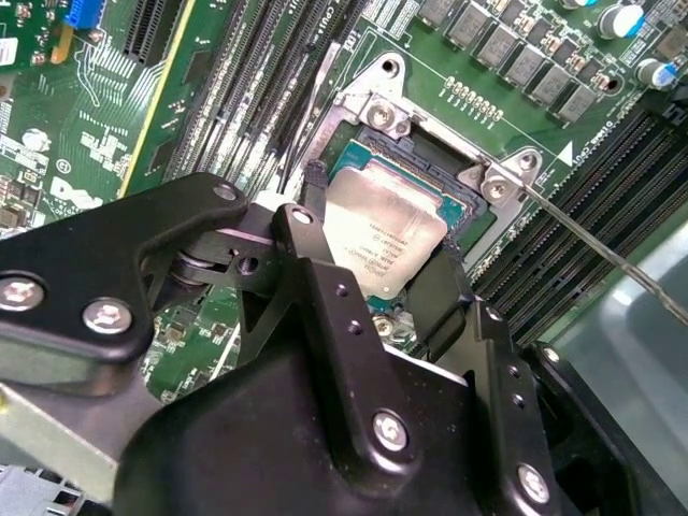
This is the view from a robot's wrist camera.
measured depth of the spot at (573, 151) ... 141 mm.
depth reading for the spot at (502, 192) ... 143 mm.
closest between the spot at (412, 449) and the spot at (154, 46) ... The spot at (412, 449).
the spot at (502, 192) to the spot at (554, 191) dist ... 21 mm.
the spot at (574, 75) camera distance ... 129 mm.
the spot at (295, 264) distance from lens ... 93 mm.
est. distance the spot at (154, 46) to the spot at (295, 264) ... 84 mm.
